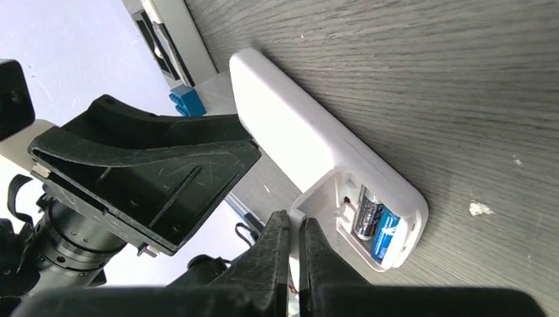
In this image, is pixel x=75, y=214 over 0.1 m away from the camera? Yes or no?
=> Yes.
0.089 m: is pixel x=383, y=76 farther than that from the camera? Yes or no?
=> Yes.
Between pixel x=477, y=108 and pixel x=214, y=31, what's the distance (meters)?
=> In the real scene, pixel x=477, y=108 and pixel x=214, y=31 are separated by 0.21 m, point to point.
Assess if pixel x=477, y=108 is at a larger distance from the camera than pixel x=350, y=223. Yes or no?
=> No.
